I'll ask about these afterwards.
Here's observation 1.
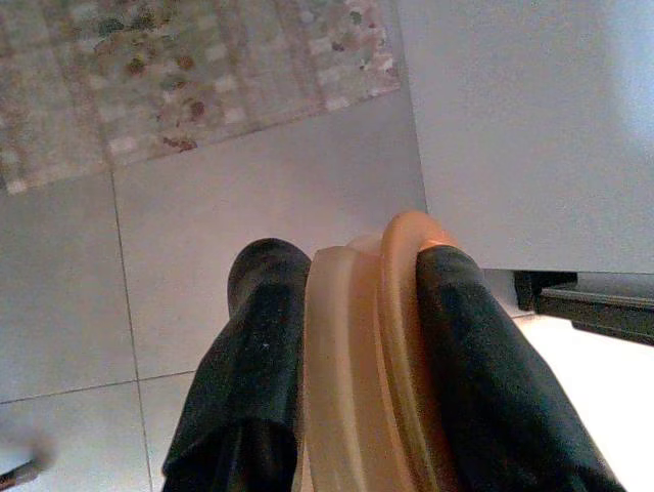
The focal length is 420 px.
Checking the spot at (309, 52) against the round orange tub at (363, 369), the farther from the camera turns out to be the spot at (309, 52).
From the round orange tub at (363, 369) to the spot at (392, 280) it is 1.7 cm.
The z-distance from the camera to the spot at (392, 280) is 7.6 cm.
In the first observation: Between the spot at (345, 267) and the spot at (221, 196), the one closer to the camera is the spot at (345, 267).
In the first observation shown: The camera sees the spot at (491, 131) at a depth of 45.5 cm.
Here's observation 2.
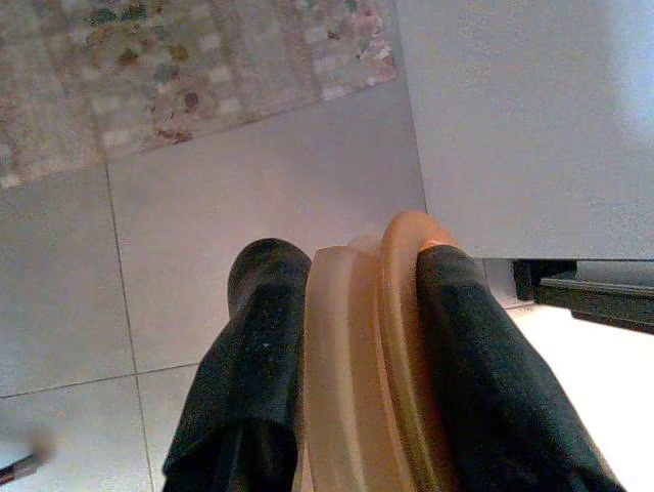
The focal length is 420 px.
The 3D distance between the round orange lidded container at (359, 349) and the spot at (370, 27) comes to 70.2 cm.
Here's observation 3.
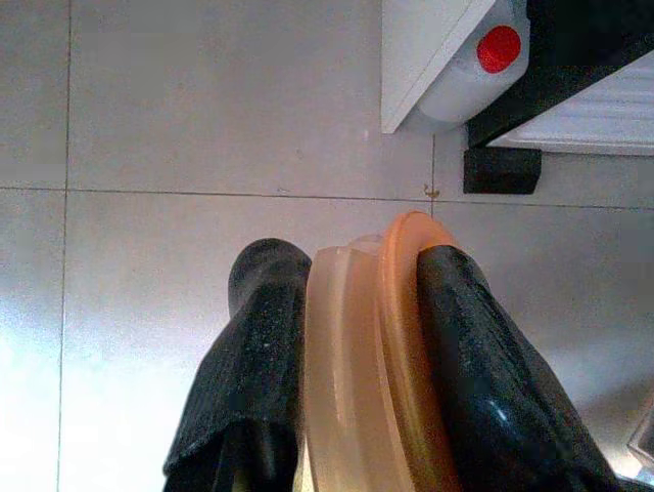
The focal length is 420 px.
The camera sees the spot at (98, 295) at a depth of 63.3 cm.
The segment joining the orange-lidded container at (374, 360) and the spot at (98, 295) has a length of 67.2 cm.
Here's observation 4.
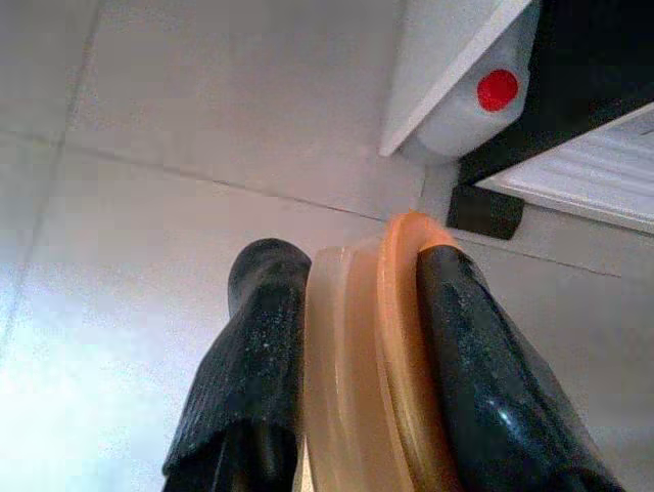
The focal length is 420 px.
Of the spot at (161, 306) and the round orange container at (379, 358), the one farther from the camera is the spot at (161, 306).
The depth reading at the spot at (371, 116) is 67.3 cm.
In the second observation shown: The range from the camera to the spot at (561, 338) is 69.8 cm.
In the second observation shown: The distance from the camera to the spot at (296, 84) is 65.1 cm.
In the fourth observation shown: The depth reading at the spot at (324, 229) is 65.9 cm.
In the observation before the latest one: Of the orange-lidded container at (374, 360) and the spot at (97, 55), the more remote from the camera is the spot at (97, 55).
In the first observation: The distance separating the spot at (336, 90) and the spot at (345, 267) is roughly 63.5 cm.
